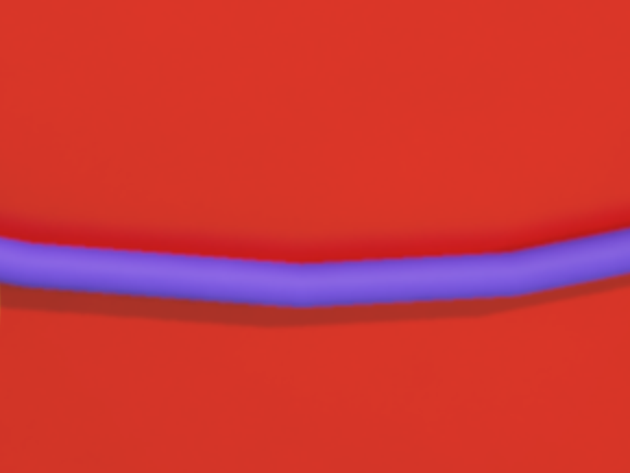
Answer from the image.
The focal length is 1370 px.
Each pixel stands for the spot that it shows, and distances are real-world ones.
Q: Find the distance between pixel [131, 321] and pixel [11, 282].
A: 0.019 metres
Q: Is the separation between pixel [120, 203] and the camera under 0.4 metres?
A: yes
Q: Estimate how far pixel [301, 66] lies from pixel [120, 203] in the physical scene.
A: 0.031 metres
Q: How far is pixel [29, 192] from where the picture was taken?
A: 0.180 metres
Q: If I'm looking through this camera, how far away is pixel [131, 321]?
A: 0.191 metres
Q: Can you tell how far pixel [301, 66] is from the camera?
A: 0.173 metres
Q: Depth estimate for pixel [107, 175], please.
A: 0.180 metres
